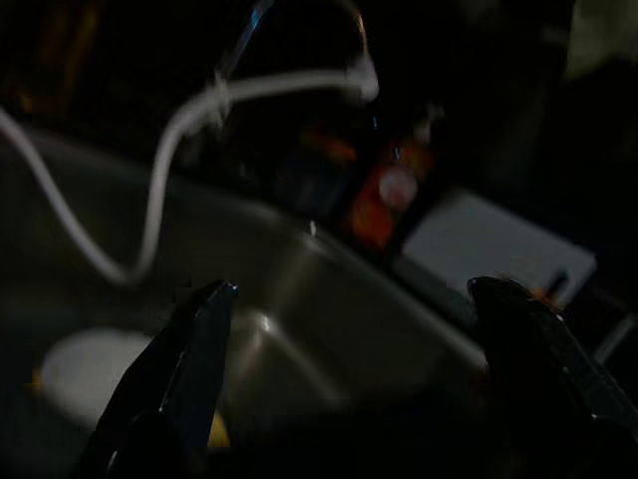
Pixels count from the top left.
depth to the spot at pixel (228, 304) - 11 cm.
the spot at pixel (294, 234) distance from viewpoint - 68 cm.
camera-to-spot at pixel (285, 273) distance - 68 cm.
the spot at pixel (59, 151) behind the spot at pixel (613, 391) (depth) - 34 cm.
